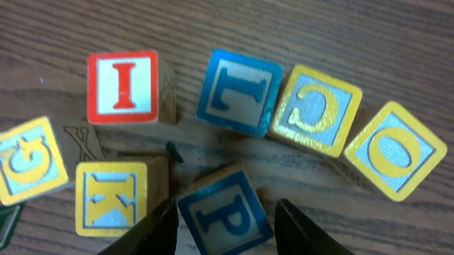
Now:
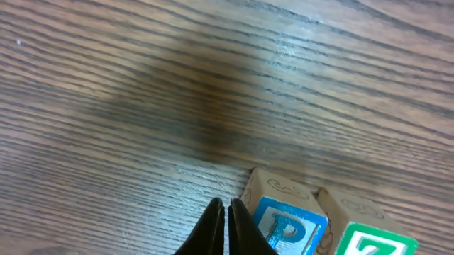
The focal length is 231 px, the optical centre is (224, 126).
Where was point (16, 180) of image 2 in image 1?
out of view
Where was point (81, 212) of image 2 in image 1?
out of view
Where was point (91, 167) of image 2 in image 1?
out of view
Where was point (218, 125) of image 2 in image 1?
out of view
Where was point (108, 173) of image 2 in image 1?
out of view
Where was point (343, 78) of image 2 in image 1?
out of view
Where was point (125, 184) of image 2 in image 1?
out of view
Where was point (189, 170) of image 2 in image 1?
out of view
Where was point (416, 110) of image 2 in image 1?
out of view
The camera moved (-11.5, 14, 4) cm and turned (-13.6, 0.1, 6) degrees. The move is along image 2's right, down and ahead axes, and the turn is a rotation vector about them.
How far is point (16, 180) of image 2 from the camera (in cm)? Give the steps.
Same point in image 1: out of view, so can't triangulate
Depth by eye: about 12.5 cm
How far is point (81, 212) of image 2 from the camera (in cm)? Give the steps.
Same point in image 1: out of view, so can't triangulate
Depth by eye: about 12.8 cm
